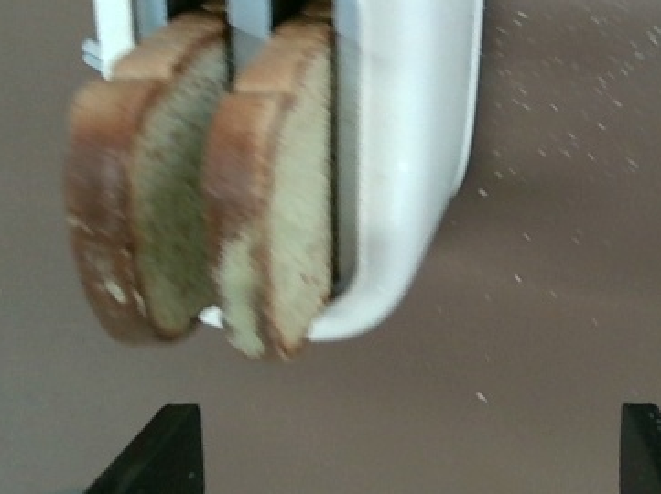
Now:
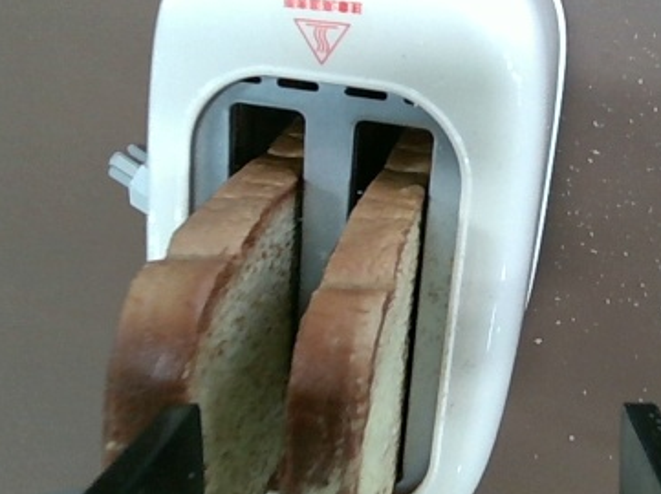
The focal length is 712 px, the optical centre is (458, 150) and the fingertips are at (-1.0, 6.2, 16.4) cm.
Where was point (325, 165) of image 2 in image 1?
[246, 12]
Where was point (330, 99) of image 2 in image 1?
out of view
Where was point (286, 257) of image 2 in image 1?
[220, 92]
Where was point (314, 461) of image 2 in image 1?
[225, 220]
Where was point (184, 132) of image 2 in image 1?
out of view
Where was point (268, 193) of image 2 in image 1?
[195, 33]
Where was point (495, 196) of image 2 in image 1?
[392, 28]
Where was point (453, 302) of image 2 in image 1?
[361, 122]
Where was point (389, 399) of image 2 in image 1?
[311, 201]
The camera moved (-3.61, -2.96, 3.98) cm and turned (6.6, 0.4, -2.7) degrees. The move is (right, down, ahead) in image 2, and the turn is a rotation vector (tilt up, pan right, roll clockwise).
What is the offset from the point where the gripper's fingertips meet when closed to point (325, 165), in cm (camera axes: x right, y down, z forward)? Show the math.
In image 1: (246, 12)
Lens distortion: small
Corrected for the turn = (246, 12) rotated by (-6.6, -0.4, 2.7) degrees = (249, 86)
Shift in y = 86 - 165 = -79 px
Pixels from centre = 86 - 150 = -64 px
Depth = (focal length * move down - pixels from centre * move ahead) / shift = (712 * (-2.96) - (-64) * 3.98) / (-79) = (-2107.52 - (-254.72)) / (-79) = -1852.8 / (-79) = 23.5 cm
Right of the camera = (x - centre x) * depth / focal length = (325 - 458) * 23.5 / 712 = -4.4 cm
Down from the camera = (y - centre y) * depth / focal length = (165 - 150) * 23.5 / 712 = 0.5 cm
From the fingertips = (right, down, depth) - fingertips = (-4.4, 0.5, 23.5) - (-1.0, 6.2, 16.4) = (-3.4, -5.7, 7.1) cm
Between the fingers? no
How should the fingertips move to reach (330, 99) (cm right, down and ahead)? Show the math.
In image 1: out of view, so can't triangulate
Estimated depth ≈ 22.0 cm
Right of the camera = (x - centre x) * depth / focal length = (330 - 458) * 22.0 / 712 = -4.0 cm
Down from the camera = (y - centre y) * depth / focal length = (99 - 150) * 22.0 / 712 = -1.6 cm
From the fingertips = (right, down, depth) - fingertips = (-4.0, -1.6, 22.0) - (-1.0, 6.2, 16.4) = (-3.0, -7.8, 5.6) cm
Between the fingers? no
